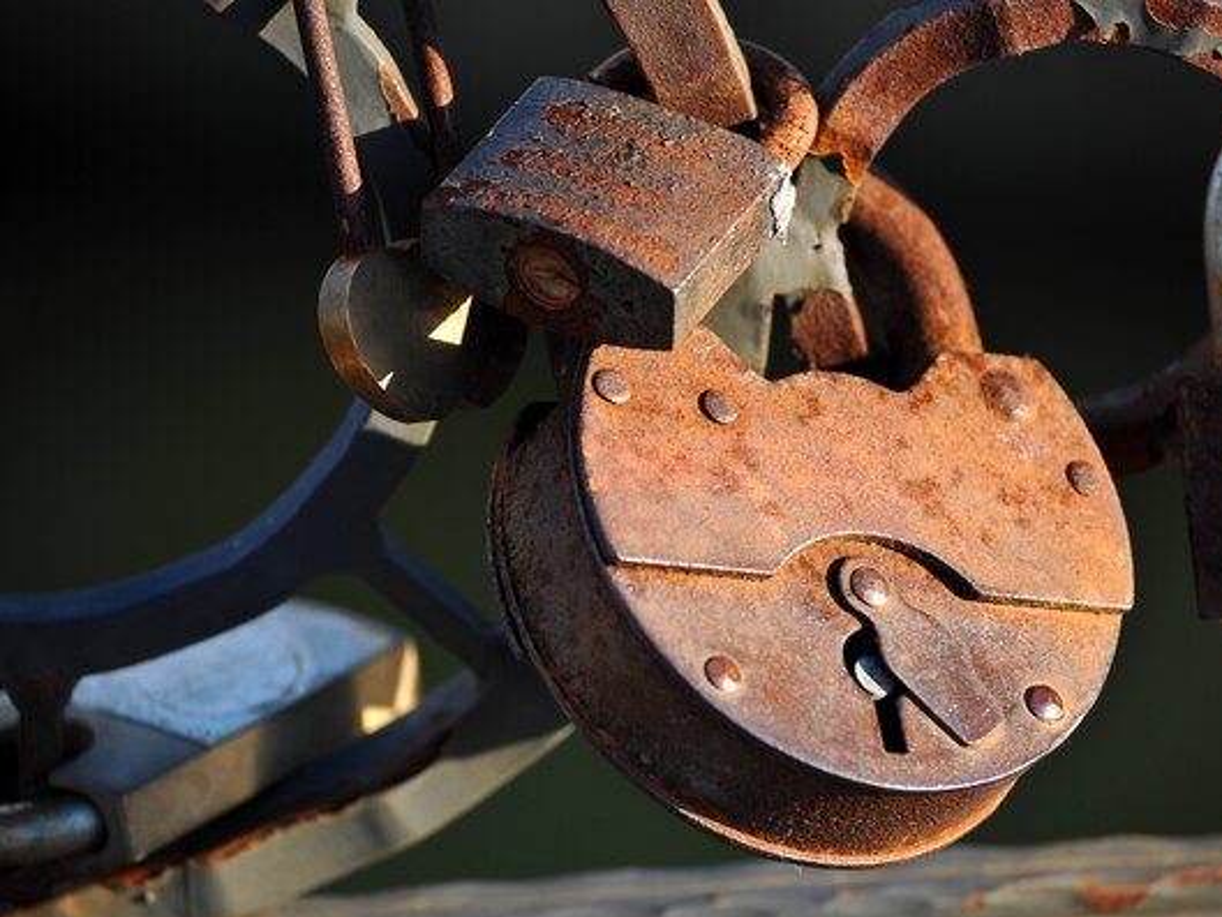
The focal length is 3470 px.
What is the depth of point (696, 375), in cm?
45.3
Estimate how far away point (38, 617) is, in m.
0.531
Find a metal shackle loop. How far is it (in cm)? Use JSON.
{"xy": [768, 88], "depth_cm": 46.5}
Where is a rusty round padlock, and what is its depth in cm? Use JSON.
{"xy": [816, 583], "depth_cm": 44.3}
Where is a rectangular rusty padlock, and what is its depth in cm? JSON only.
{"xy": [606, 215], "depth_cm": 42.7}
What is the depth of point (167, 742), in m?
0.565
